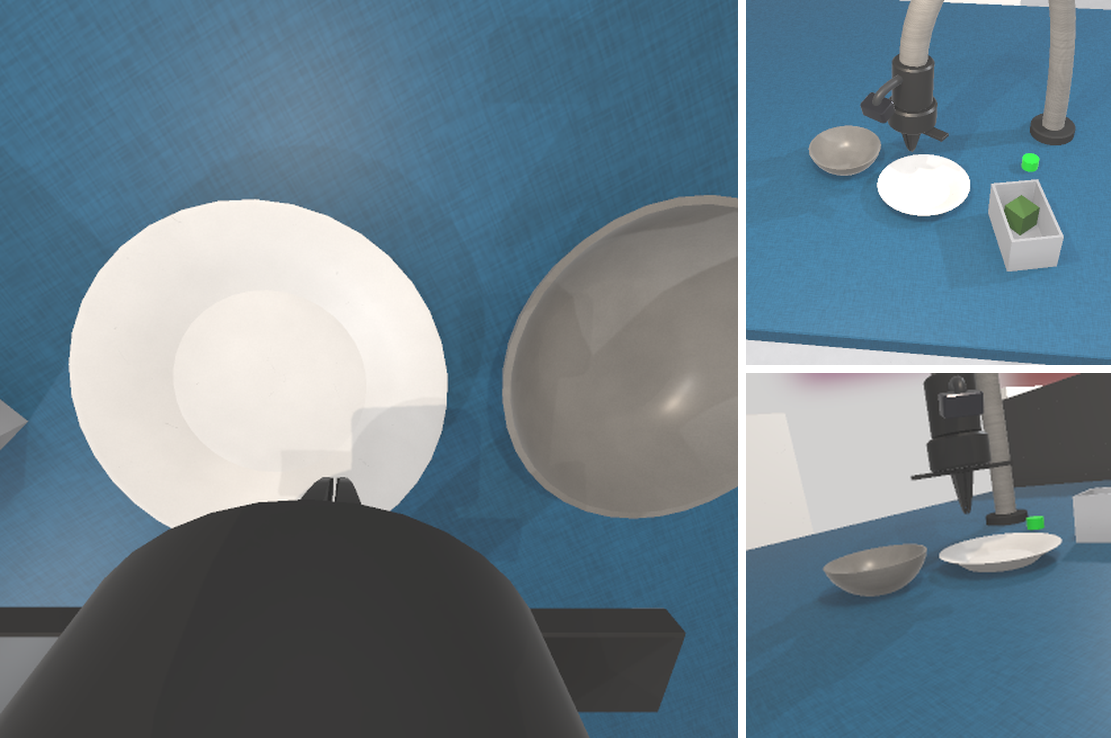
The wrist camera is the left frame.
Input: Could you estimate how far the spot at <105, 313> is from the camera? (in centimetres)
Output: approx. 16.5 cm
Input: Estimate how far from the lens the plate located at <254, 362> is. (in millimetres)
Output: approx. 188 mm
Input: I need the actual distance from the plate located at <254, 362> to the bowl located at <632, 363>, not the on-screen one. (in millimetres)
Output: approx. 185 mm
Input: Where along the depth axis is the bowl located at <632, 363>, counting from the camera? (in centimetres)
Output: approx. 19.5 cm
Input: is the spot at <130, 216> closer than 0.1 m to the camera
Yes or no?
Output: no
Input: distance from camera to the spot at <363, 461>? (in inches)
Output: approx. 7.8 in
